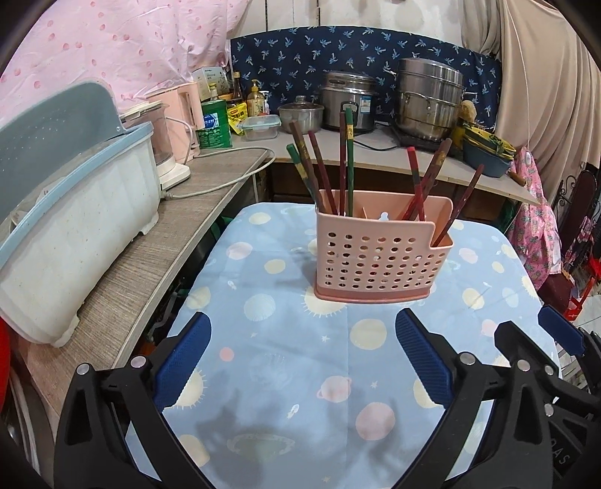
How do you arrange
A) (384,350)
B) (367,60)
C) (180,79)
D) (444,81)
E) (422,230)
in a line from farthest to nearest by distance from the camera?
(367,60), (180,79), (444,81), (384,350), (422,230)

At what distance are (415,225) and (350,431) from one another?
0.794ft

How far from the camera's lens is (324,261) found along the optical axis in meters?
0.289

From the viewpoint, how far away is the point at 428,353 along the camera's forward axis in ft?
0.244

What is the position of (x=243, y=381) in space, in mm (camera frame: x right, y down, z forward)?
(-70, 167, 241)

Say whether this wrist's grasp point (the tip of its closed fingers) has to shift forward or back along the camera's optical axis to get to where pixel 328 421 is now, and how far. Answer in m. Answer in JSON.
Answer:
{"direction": "forward", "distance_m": 0.072}

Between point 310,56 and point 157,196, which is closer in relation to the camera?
point 157,196

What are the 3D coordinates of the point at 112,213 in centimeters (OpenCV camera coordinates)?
(-27.5, -4.5, 25.2)

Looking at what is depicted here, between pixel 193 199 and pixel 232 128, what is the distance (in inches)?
24.80

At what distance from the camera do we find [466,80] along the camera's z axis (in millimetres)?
714

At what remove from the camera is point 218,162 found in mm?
587

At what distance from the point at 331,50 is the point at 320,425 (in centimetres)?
129.7

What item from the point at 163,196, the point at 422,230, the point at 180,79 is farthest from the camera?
the point at 180,79

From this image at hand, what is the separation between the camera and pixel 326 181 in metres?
0.276

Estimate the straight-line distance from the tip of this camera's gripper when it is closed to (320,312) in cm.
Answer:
19.6

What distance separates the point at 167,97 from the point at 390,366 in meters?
0.774

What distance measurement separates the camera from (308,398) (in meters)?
0.226

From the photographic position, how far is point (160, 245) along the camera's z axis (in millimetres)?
337

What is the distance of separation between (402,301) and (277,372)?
20.6cm

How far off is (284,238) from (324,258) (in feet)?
0.547

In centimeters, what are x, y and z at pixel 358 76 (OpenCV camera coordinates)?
(22.5, -65.5, 71.1)

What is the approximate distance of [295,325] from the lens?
0.300m

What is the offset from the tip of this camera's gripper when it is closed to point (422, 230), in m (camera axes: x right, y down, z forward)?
(0.136, -0.050, 0.104)

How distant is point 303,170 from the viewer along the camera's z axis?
0.211m

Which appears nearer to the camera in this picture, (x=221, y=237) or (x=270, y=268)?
(x=270, y=268)

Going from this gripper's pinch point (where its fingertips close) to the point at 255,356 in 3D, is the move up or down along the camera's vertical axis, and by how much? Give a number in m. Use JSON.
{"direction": "down", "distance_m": 0.108}

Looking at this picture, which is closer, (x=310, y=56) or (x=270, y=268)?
(x=270, y=268)
